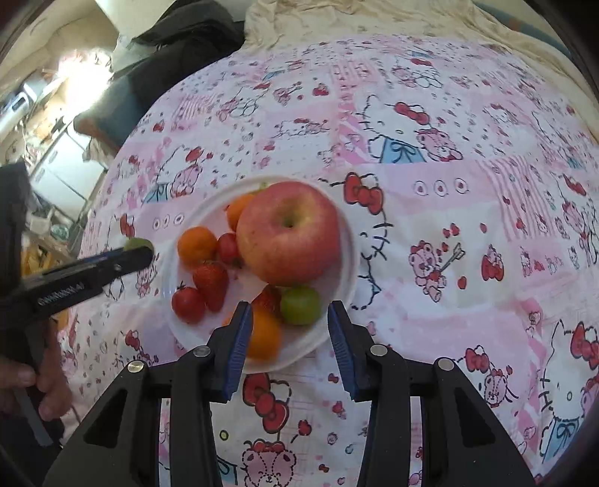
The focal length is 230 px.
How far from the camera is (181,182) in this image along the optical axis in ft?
0.935

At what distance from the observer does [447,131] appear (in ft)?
0.666

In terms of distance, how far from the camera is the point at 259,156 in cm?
27.2

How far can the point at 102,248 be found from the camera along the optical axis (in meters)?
0.290

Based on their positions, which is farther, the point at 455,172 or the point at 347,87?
the point at 347,87

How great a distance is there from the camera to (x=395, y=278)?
0.176m

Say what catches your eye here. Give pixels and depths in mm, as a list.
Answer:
- green fruit (300, 304): 169 mm

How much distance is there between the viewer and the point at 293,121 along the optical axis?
294 mm

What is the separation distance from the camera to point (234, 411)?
159 millimetres

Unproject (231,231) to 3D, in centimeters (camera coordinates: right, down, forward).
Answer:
(-6.5, -2.0, 25.2)

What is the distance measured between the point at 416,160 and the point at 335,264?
0.457ft

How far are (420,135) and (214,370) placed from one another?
285 millimetres

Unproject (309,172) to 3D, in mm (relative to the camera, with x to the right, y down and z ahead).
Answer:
(20, -84, 241)

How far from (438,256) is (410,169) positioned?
0.093 meters

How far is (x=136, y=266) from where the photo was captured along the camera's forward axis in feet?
0.516

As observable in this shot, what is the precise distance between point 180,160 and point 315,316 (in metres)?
0.324

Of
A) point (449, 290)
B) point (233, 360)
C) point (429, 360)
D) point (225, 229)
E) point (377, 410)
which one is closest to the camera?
point (377, 410)

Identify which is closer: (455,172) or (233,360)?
(233,360)
